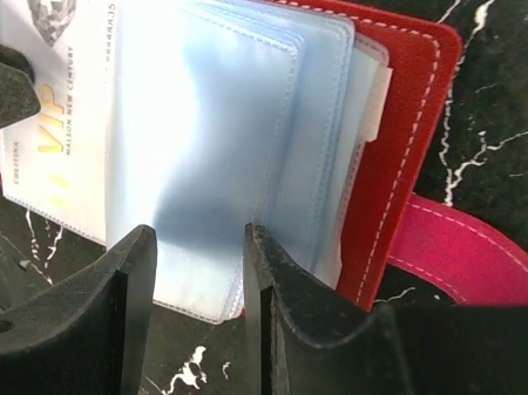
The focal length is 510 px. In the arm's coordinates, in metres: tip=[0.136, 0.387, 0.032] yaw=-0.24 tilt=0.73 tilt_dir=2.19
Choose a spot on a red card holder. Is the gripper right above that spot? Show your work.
Red card holder: pixel (420, 42)
Spot straight below the gripper: (212, 224)
Error right in the picture ≈ 0.051 m
Error up in the picture ≈ 0.059 m
Picture right, in the arm's axes = (cos(yaw), sin(yaw)) = (cos(-0.24), sin(-0.24)) = (0.971, -0.238)
Picture up, in the arm's axes = (-sin(yaw), cos(yaw)) = (0.238, 0.971)
Move = error right × picture right + error up × picture up = 0.051 × (0.971, -0.238) + 0.059 × (0.238, 0.971) = (0.064, 0.045) m
New position = tip + move = (0.136, 0.387) + (0.064, 0.045) = (0.200, 0.432) m
Distance to move = √(0.064² + 0.045²) = 0.078 m
Lined up (within 0.02 m)? 0.078 ≥ 0.02, so no
